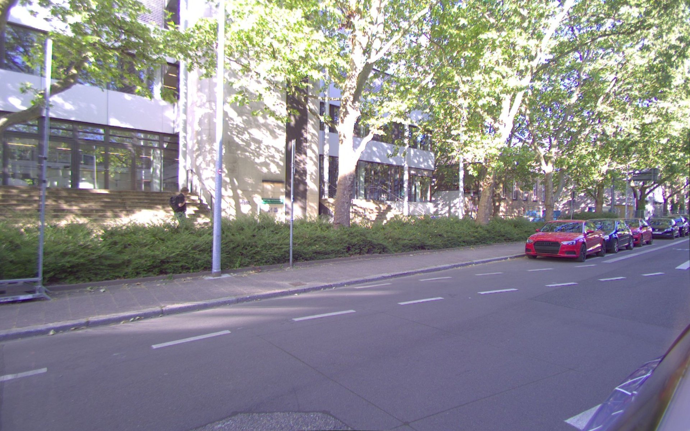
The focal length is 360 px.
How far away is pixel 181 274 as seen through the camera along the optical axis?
7.66 meters

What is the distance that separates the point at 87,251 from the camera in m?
6.92

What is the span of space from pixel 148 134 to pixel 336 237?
51.7 feet

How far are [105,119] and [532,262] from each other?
1969 cm

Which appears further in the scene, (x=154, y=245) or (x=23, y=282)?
(x=154, y=245)

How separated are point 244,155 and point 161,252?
1002 cm

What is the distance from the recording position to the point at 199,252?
327 inches

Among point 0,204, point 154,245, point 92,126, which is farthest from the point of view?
point 92,126

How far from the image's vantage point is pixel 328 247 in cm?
1036

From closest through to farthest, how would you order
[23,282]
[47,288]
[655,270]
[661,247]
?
[23,282], [47,288], [655,270], [661,247]

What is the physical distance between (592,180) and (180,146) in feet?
97.0

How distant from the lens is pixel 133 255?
7.46 m

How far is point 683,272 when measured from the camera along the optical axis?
9208mm

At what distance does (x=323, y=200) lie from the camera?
21014mm

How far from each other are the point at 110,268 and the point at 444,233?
11.3 metres

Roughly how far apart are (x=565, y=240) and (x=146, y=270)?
1244cm

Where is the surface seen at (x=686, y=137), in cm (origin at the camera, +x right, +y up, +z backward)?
(2784, 576, -2866)

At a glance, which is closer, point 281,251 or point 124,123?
point 281,251

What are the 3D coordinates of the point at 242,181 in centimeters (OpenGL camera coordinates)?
(-469, 135, -1704)

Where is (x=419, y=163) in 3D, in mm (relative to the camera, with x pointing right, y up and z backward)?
(7420, 4282, -33278)

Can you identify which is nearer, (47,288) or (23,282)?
(23,282)

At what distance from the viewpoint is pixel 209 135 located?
1653cm

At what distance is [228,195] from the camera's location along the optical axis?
1666cm
